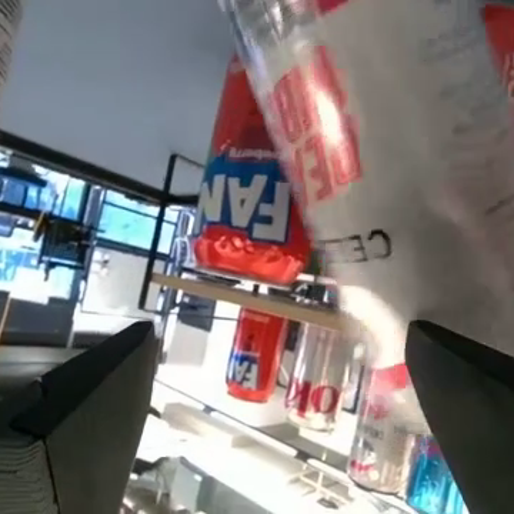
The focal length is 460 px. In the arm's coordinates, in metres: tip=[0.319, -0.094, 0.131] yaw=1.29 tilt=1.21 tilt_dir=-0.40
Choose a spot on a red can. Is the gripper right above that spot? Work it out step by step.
Red can: pixel (254, 359)
Where the gripper would land: (339, 149)
Offset right in the picture ≈ 0.028 m, ignoring height (the point only appears left of the landing spot because of the viewpoint)
Offset up in the picture ≈ -0.402 m
Picture right, in the arm's axes = (cos(yaw), sin(yaw)) = (cos(1.29), sin(1.29)) = (0.277, 0.961)
Picture up, in the arm's axes = (-sin(yaw), cos(yaw)) = (-0.961, 0.277)
Move = offset right * picture right + offset up * picture up = 0.028 * (0.277, 0.961) + (-0.402) * (-0.961, 0.277) = (0.394, -0.084) m
Goal = tip + move = (0.319, -0.094) + (0.394, -0.084) = (0.713, -0.178) m
Length of the move = sqrt(0.394^2 + (-0.084)^2) = 0.403 m
Lined up (within 0.02 m)? 0.403 >= 0.02, so no
